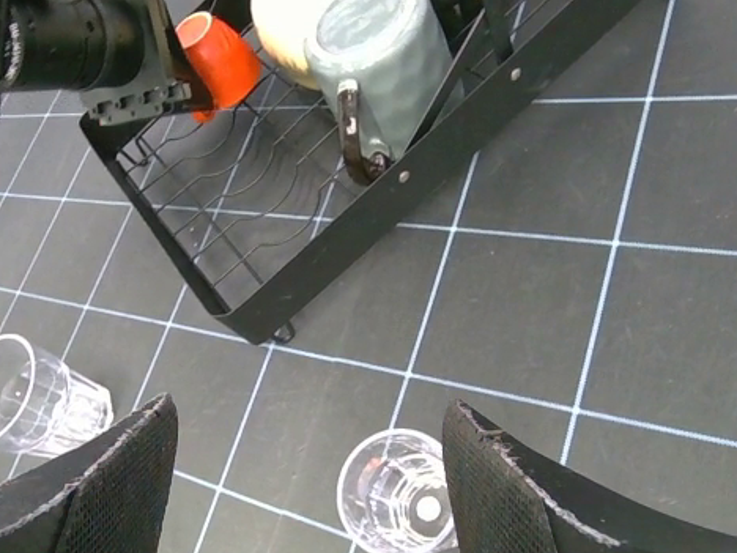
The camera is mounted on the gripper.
**If I poke the rack @ (x=248, y=199) on its right side, will it slide toward the centre of the photo?**
no

**If a plan requires the red-orange cup to be left of the gripper in the camera view, is that requirement met?**
yes

**If the red-orange cup were pushed directly toward the centre of the photo, which way would it move in the image, left or right?**
right

